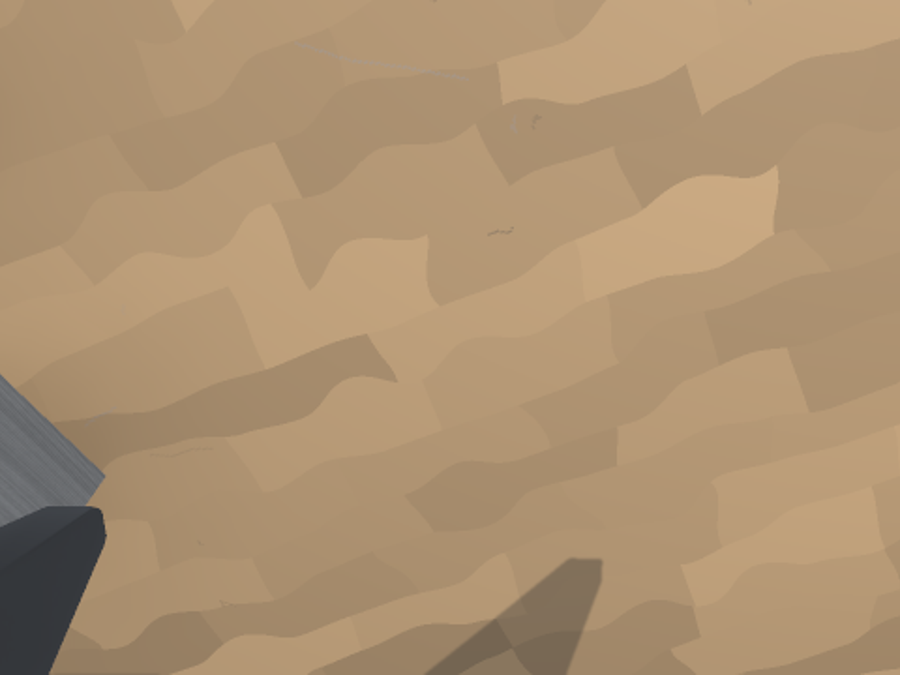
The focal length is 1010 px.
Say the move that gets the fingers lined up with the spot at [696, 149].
1.2 inches to the right, then 1.1 inches up.
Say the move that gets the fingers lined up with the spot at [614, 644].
0.7 inches to the right, then 3.1 inches down.
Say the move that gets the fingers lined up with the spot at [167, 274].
2.5 inches to the left, then 0.2 inches up.
